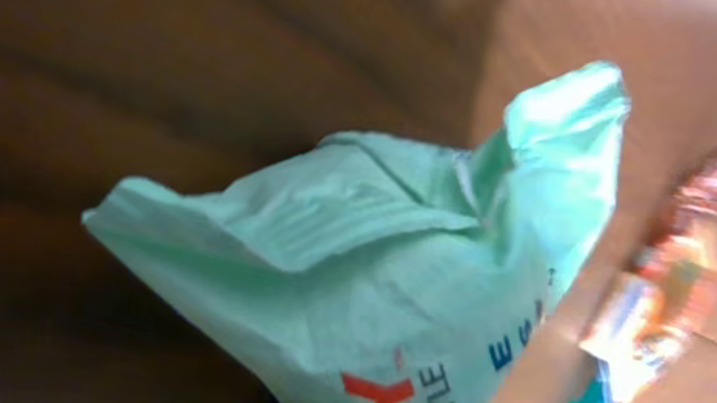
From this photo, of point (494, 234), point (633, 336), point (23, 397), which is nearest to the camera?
point (23, 397)

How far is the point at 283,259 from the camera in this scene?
70mm

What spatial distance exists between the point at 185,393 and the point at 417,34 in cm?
7.3

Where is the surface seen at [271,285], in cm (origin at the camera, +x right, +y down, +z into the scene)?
(-1.2, 1.2, 7.1)

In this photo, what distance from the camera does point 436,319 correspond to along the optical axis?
0.075 metres

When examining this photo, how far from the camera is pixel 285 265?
0.230 feet

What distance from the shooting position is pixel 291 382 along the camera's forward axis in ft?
0.215

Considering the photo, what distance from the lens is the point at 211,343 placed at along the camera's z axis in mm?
82

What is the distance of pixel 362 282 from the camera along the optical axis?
0.247 ft

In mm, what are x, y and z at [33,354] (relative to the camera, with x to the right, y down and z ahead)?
(-40, 19, 60)

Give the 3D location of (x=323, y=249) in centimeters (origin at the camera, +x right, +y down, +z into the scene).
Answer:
(-0.5, 0.7, 7.3)

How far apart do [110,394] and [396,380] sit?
4.1cm

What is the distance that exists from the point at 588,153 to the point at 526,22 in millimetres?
35

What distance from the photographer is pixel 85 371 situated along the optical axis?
66 millimetres

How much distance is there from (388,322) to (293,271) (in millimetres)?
16

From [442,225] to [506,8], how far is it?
5.3 cm

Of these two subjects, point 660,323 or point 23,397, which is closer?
point 23,397

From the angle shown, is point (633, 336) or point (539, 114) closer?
point (539, 114)

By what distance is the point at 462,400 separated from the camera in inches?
2.78

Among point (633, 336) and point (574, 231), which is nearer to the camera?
point (574, 231)

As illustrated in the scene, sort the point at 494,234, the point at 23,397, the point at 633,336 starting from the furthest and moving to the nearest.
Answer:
the point at 633,336 > the point at 494,234 > the point at 23,397

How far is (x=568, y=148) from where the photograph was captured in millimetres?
99

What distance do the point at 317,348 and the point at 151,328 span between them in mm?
25
